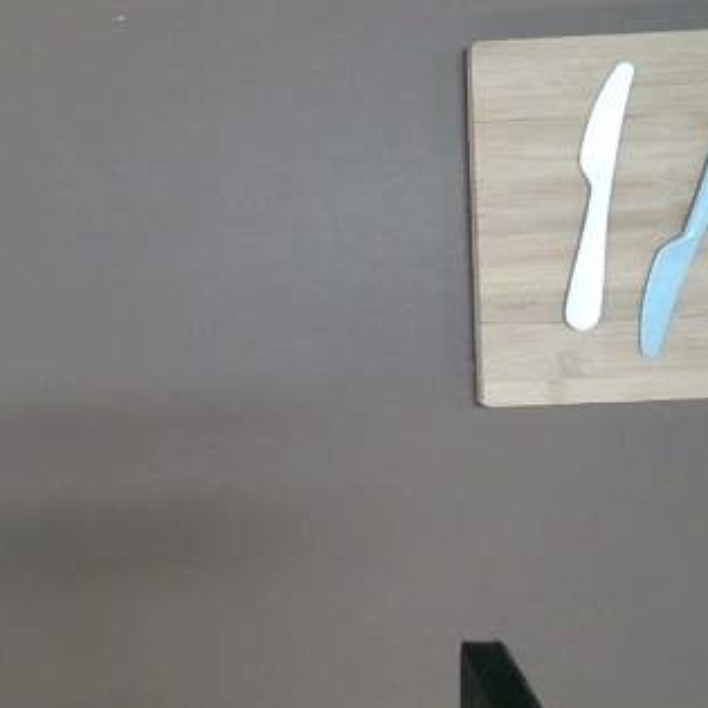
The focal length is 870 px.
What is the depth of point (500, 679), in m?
0.131
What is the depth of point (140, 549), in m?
0.597
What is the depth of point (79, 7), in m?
0.575
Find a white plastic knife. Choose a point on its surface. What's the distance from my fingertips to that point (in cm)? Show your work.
Where the fingertips would meet: pixel (204, 659), depth ≈ 16.4 cm
White plastic knife: pixel (603, 126), depth ≈ 55.4 cm
Ahead = object depth − fingertip depth = 55.4 − 16.4 = 39.0 cm
Right of the fingertips ≈ 22.9 cm
Down from the fingertips ≈ -19.8 cm
Straight-line distance = √(ahead² + right² + down²) = √(39.0² + 22.9² + (-19.8)²) = 49.4 cm
